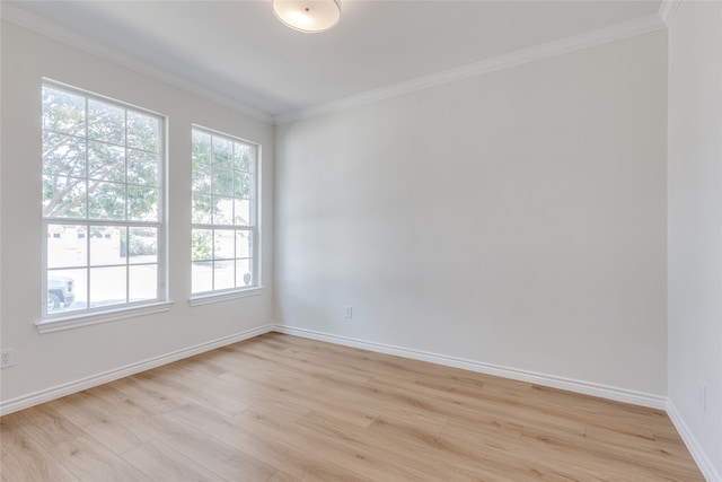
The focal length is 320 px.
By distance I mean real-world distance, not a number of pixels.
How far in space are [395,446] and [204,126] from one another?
3413mm

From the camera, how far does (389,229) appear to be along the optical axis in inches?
134

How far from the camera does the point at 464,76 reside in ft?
9.73

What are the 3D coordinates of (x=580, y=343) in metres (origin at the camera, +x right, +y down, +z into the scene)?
(1.71, 0.80, 2.52)

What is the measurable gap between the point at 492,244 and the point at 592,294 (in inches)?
32.0

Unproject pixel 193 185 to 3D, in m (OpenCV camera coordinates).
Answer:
(-1.75, -0.58, 3.38)

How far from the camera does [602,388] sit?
2.44 meters

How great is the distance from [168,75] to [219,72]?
18.6 inches

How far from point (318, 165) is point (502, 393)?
9.71 ft

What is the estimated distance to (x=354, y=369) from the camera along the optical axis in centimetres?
298

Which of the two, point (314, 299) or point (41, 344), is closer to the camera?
point (41, 344)

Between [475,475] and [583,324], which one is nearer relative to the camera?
[475,475]

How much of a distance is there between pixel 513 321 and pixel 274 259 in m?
2.90

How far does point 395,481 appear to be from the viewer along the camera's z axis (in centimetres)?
159

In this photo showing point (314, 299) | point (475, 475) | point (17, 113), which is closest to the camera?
point (475, 475)

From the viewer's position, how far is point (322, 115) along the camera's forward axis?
3828 mm

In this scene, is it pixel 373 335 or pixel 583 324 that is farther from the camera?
pixel 373 335

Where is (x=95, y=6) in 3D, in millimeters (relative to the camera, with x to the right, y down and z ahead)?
(-1801, -1590, 2193)

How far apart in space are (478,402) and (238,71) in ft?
11.5

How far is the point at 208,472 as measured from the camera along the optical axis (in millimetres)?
1647

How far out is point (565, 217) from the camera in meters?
2.57

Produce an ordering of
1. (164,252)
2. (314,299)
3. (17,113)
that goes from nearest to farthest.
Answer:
(17,113)
(164,252)
(314,299)

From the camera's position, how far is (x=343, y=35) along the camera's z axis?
2486mm
